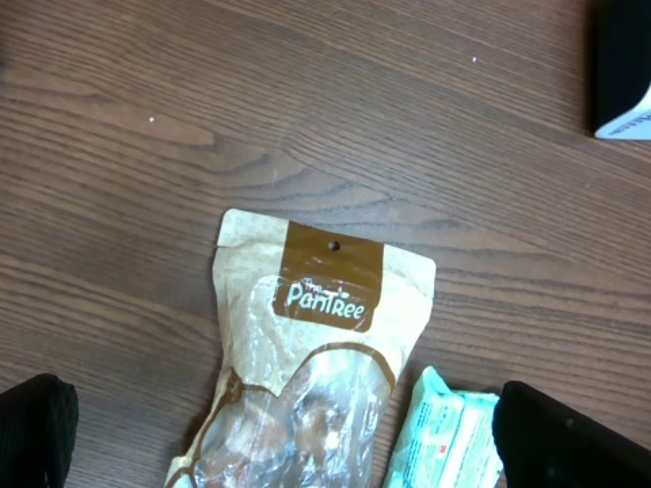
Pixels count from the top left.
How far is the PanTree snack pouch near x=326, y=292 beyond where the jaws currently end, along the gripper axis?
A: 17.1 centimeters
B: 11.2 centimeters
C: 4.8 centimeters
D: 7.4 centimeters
A
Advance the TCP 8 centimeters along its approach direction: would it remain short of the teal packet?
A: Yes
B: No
A
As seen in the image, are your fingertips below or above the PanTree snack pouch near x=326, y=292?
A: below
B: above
A
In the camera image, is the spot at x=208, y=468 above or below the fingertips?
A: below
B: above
A
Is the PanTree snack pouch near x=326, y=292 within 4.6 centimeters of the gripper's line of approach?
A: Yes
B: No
B
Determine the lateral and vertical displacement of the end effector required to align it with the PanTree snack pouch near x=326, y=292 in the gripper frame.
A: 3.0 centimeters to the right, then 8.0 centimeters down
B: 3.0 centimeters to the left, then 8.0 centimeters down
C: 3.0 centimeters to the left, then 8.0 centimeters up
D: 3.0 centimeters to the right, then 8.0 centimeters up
A
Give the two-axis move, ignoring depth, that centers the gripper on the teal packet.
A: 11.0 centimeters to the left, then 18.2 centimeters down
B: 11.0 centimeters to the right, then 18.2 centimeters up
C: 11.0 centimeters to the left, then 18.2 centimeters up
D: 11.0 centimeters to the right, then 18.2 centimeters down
D
